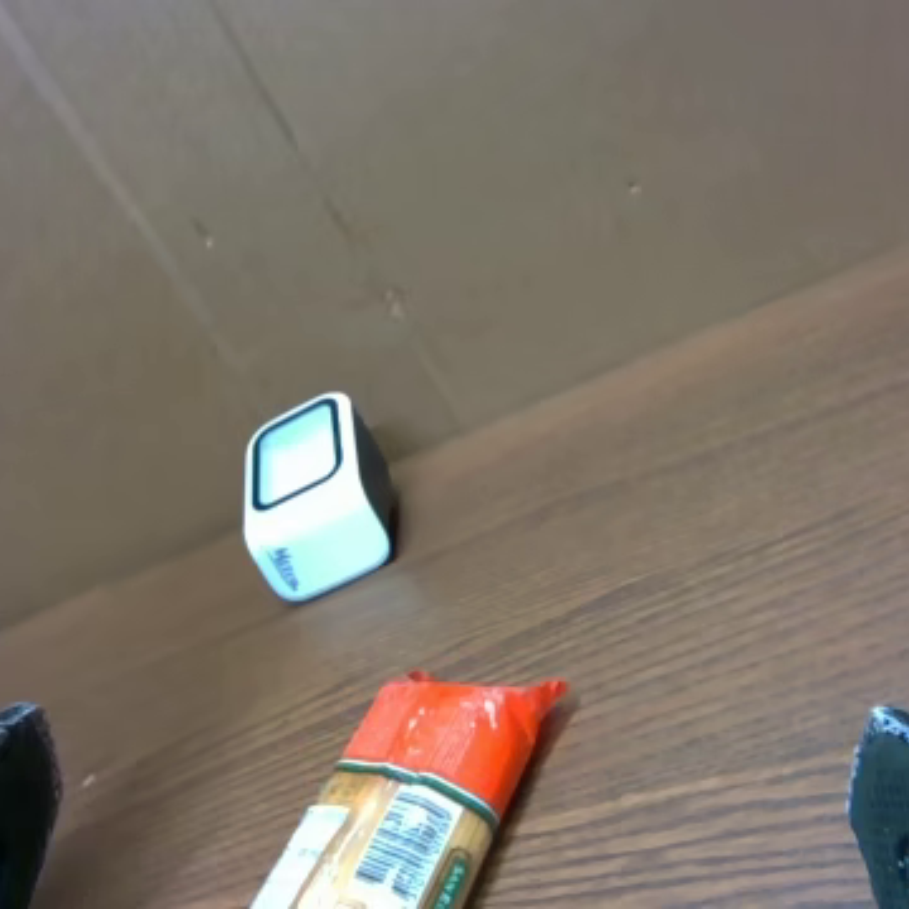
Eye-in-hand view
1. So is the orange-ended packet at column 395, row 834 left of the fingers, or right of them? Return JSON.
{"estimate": "left"}
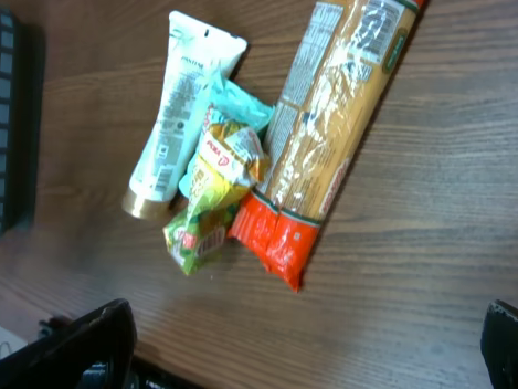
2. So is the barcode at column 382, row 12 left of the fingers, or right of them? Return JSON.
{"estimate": "right"}
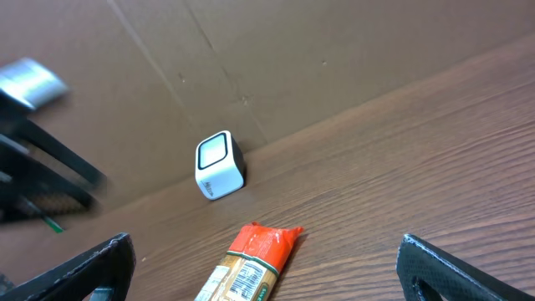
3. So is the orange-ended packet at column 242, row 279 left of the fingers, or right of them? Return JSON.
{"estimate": "left"}
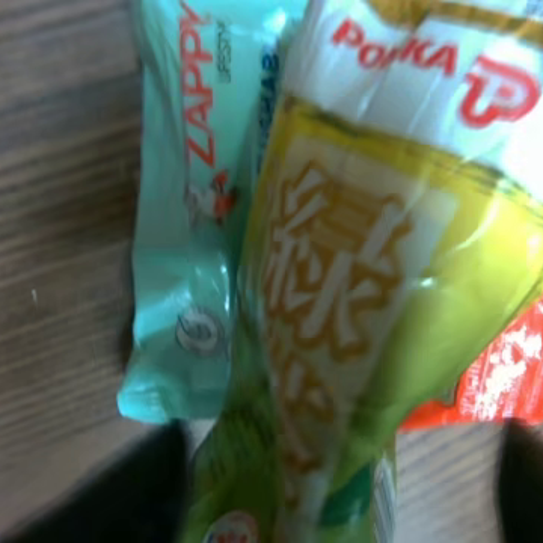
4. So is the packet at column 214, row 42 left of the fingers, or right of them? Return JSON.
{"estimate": "left"}
